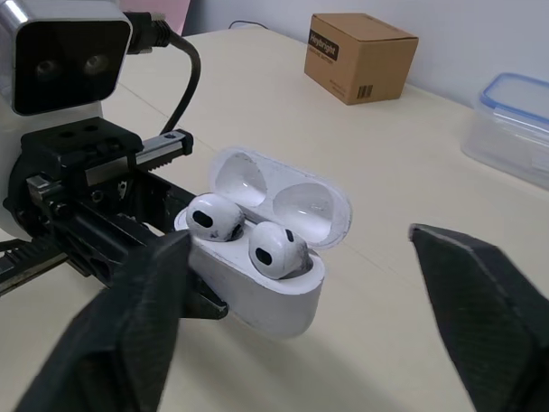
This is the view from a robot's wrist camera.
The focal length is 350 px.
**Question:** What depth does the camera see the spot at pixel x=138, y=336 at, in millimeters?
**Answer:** It's about 63 millimeters away.

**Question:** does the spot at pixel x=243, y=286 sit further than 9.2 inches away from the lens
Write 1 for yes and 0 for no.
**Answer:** 0

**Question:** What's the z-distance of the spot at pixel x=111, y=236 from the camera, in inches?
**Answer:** Its depth is about 5.1 inches.

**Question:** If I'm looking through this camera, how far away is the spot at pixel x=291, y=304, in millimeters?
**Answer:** I'd say 101 millimeters.

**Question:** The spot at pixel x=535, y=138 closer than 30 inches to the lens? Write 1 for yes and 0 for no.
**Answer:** 1

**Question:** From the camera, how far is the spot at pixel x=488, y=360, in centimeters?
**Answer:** 6.7 centimeters from the camera.

